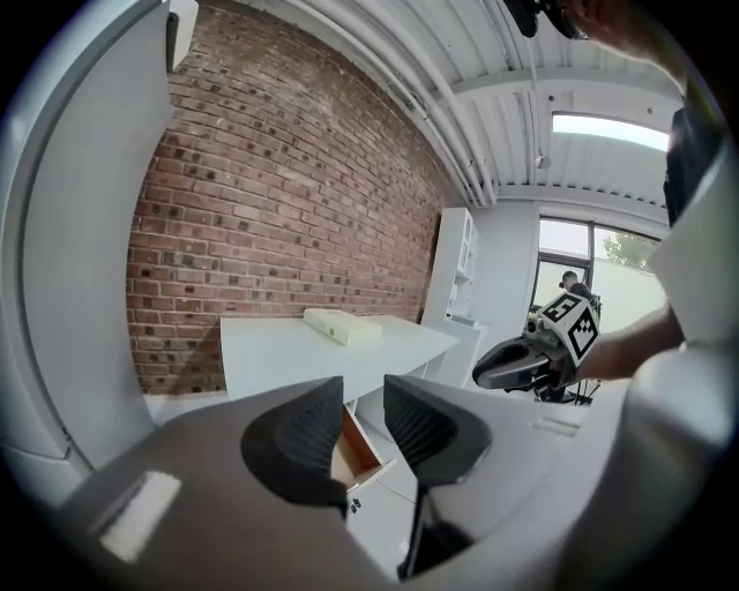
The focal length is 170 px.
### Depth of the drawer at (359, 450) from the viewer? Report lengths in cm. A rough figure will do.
Roughly 42 centimetres.

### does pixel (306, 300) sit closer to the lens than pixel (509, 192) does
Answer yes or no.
Yes.

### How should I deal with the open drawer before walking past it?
Push it gently shut by its front, keeping fingers clear of the edges.

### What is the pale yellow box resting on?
The white table

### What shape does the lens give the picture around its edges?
Rounded, with dark corners

